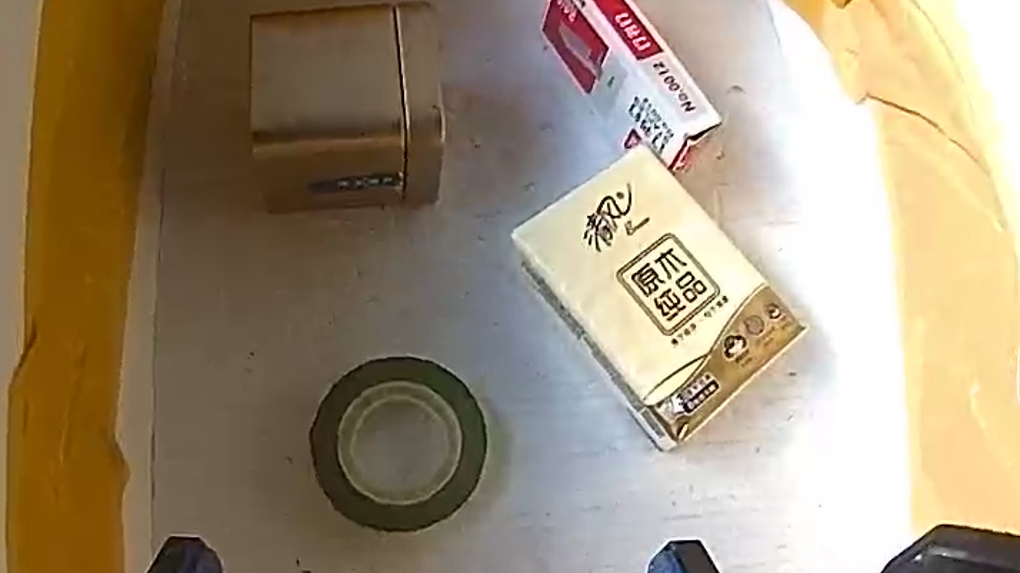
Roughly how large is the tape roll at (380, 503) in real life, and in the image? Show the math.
Actual size ≈ 5.0 cm
Opposite edges: (310, 443), (487, 443)
Size in pixels = 487 − 310 = 177 px
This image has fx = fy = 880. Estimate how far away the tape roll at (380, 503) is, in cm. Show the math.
Distance = focal length × actual size ÷ size in pixels = 880 × 5.0 ÷ 177 = 24.9 cm
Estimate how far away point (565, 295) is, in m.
0.24
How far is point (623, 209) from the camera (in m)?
0.25
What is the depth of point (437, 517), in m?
0.24
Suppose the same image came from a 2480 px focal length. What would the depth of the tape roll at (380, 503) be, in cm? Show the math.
Distance = focal length × actual size ÷ size in pixels = 2480 × 5.0 ÷ 177 = 70.1 cm
